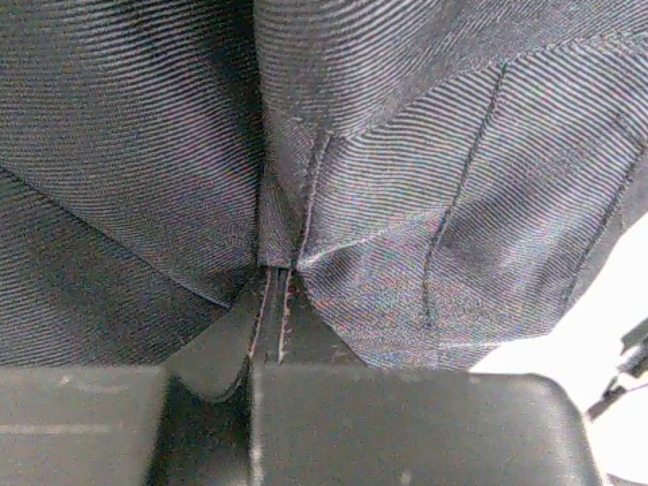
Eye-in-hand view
- Point <457, 265> is less than 20 centimetres from camera, true? Reply YES or NO.
- YES
- From the camera, how far is point <236, 154>? Don't use digits.
- Eleven centimetres
- how far away is point <625, 32> from the camera in this shot
Don't use digits.
- Eleven centimetres
- In terms of distance from the camera, does point <433, 24> exceed point <462, 167>? Reply YES or NO.
- NO
